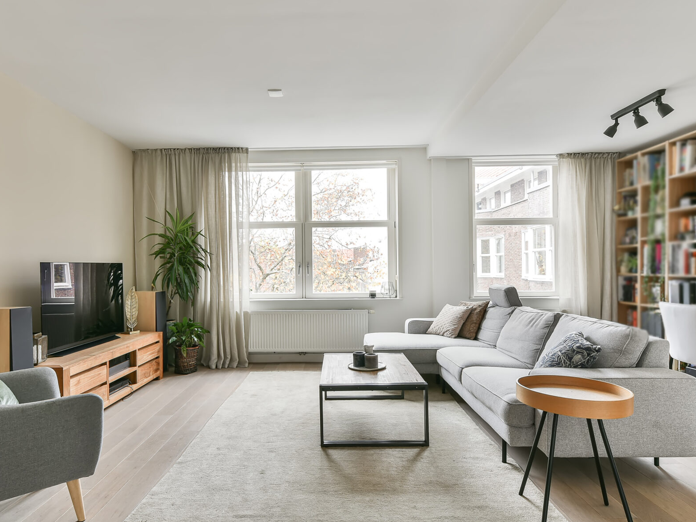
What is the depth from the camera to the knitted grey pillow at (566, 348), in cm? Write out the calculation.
Opposite edges: (540, 358), (597, 357)
Physical size parallel to the image plane ≈ 32.2 cm
Size in pixels = sqrt((597 - 540)^2 + (358 - 357)^2) = 57 px
Focal length ≈ 540 px
Distance = focal length * physical size / size in pixels = 540 * 32.2 / 57 = 305.1 cm
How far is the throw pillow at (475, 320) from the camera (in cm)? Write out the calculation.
Opposite edges: (480, 301), (467, 339)
Physical size parallel to the image plane ≈ 37.5 cm
Size in pixels = sqrt((480 - 467)^2 + (339 - 301)^2) = 40 px
Distance = focal length * physical size / size in pixels = 540 * 37.5 / 40 = 506.2 cm
